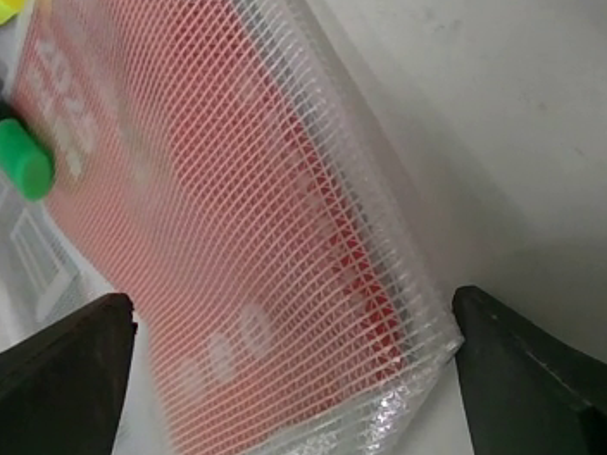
Query: What's the distance to pixel (338, 168) from the camera position?
A: 0.160 metres
B: 0.030 metres
C: 0.053 metres
D: 0.092 metres
Result: A
Query: Relative to pixel (556, 362), how far back does pixel (606, 230) sit, in meters?
Result: 0.020 metres.
Query: Depth of pixel (0, 257) from the viewer?
A: 0.379 metres
B: 0.735 metres
Result: A
Query: Which of pixel (223, 266) and pixel (456, 316) is at the front, depth-wise?
A: pixel (223, 266)
B: pixel (456, 316)
Result: B
Query: Work out how far pixel (531, 31) is from the camera's viewpoint.
A: 0.074 metres
B: 0.120 metres
Result: B
